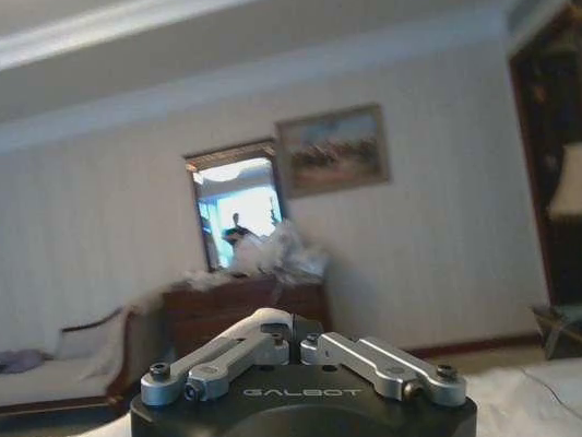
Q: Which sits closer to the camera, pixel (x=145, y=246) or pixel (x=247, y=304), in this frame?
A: It looks like pixel (x=247, y=304) is nearer.
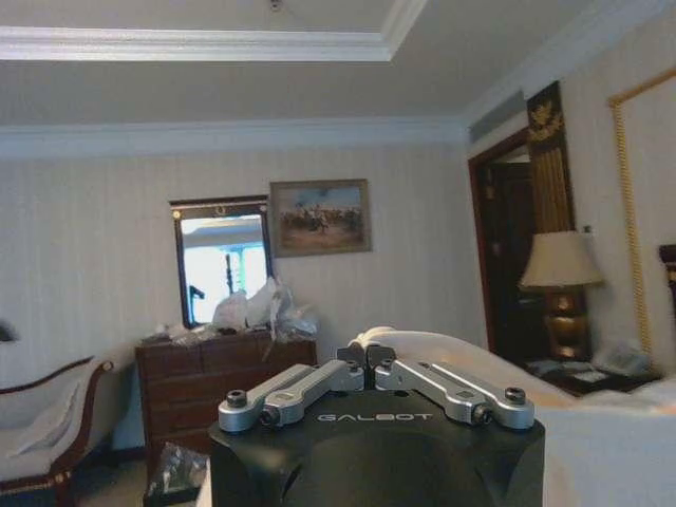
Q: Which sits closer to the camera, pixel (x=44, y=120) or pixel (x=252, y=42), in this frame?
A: It looks like pixel (x=252, y=42) is nearer.
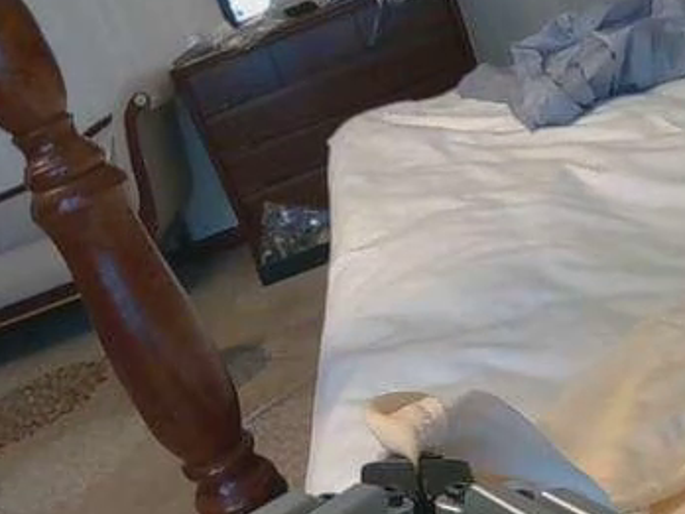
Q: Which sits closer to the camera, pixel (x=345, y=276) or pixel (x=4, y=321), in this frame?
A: It looks like pixel (x=345, y=276) is nearer.
